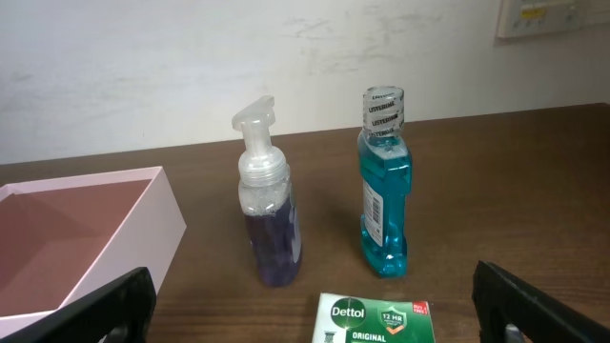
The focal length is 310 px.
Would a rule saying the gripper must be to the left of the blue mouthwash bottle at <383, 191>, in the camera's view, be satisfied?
yes

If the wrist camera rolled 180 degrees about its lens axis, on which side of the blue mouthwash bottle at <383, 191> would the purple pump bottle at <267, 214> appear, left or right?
right

